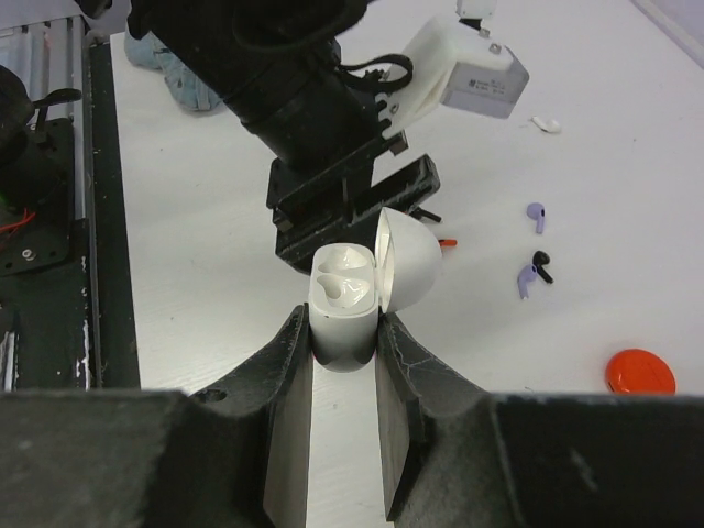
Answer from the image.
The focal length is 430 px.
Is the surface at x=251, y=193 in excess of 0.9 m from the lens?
No.
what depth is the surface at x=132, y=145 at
48.6 cm.
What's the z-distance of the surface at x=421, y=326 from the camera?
37.7 cm.
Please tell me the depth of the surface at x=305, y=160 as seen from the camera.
23.4 cm.
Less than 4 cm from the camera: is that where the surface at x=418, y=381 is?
No.
